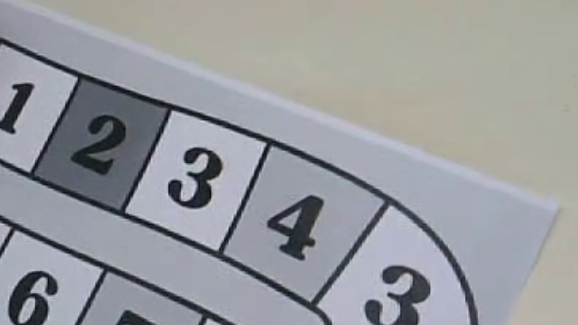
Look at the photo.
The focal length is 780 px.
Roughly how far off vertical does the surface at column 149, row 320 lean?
89 deg
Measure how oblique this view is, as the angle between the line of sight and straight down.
27 deg
